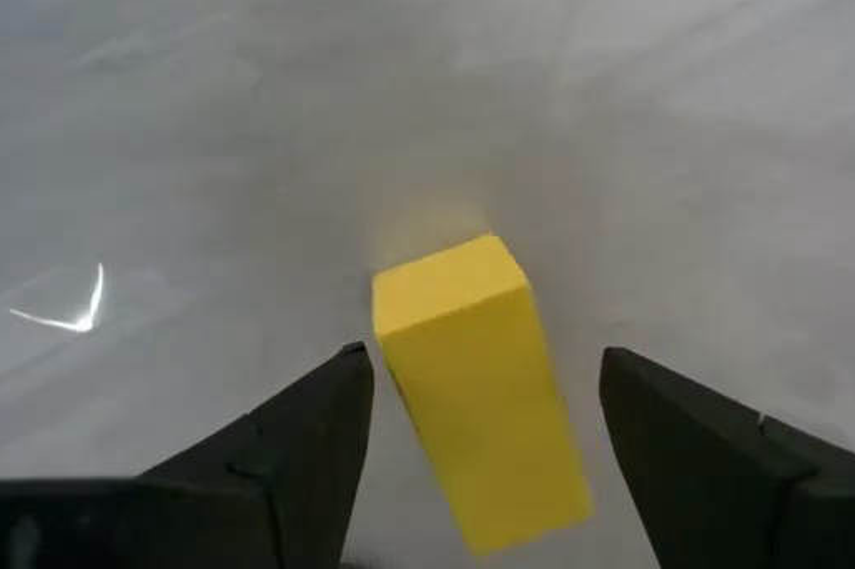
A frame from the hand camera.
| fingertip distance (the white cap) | not in this picture |
